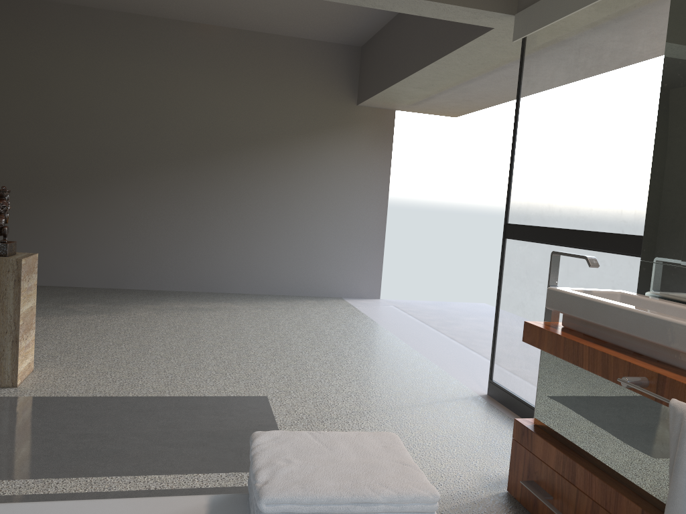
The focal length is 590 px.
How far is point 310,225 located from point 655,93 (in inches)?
151

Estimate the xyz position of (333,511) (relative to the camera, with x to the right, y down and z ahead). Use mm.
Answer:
(-16, 429, 978)

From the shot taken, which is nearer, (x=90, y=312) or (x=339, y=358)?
(x=339, y=358)

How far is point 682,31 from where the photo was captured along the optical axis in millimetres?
2272

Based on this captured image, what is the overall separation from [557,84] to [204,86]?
5740 mm

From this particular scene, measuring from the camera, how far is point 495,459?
2.74 metres

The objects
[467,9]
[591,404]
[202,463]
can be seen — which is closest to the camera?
[591,404]

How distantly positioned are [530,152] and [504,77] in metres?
1.16

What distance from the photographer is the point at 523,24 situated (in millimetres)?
3425

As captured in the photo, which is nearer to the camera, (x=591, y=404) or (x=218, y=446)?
(x=591, y=404)

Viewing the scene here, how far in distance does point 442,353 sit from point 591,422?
2.75 m

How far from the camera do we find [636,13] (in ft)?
24.8

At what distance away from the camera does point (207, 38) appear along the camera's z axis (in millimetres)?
6601

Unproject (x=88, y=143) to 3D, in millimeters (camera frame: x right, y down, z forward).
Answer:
(-2750, -1161, 6409)

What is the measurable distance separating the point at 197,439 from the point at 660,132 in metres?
2.36

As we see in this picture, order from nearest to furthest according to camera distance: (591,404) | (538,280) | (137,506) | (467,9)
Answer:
(137,506)
(591,404)
(467,9)
(538,280)

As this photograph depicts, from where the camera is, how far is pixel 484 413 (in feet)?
11.0

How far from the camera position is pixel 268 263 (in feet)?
22.9

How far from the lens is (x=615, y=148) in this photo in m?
4.94

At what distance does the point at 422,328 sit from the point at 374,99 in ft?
8.57

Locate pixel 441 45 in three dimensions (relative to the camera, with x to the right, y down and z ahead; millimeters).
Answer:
(768, -1602, 4619)

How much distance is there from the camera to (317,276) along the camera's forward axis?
7.15 meters

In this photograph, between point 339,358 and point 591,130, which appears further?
point 591,130
